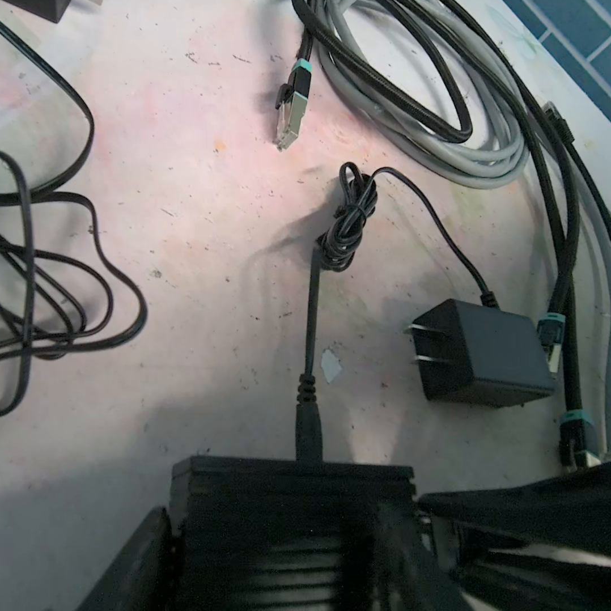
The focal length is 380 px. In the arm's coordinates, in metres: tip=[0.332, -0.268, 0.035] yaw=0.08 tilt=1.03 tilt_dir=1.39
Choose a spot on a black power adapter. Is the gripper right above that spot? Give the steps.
Black power adapter: pixel (482, 355)
Going straight down, the gripper lands at: (267, 523)
Gap right in the picture ≈ 0.092 m
Gap up in the picture ≈ 0.055 m
Picture right, in the arm's axes = (cos(yaw), sin(yaw)) = (cos(0.08), sin(0.08)) = (0.997, 0.080)
Picture up, in the arm's axes = (-sin(yaw), cos(yaw)) = (-0.080, 0.997)
Move = gap right × picture right + gap up × picture up = 0.092 × (0.997, 0.080) + 0.055 × (-0.080, 0.997) = (0.087, 0.062) m
Goal = tip + move = (0.332, -0.268) + (0.087, 0.062) = (0.419, -0.206) m
Distance to move = √(0.087² + 0.062²) = 0.107 m
Lined up (within 0.02 m)? 0.107 ≥ 0.02, so no
